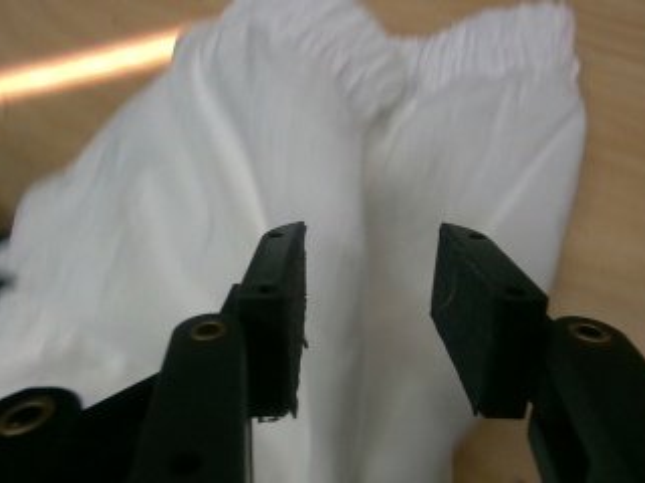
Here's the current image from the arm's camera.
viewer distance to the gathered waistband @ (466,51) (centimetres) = 24.0
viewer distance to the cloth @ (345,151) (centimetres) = 21.2
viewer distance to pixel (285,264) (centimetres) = 8.5
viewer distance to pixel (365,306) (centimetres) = 17.6
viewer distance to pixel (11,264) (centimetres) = 20.8
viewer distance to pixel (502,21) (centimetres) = 24.8
